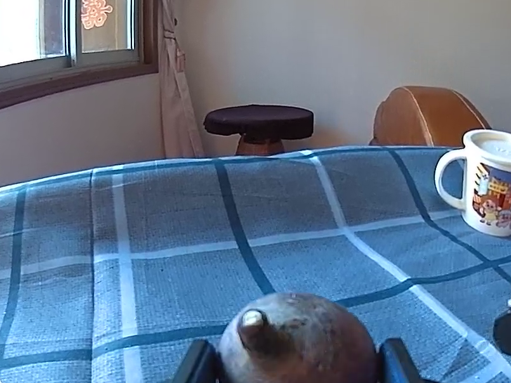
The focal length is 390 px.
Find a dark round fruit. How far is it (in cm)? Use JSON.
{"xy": [298, 376], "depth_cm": 9.9}
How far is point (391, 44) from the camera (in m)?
2.110
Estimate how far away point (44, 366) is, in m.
0.201
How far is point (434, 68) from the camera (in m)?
2.136
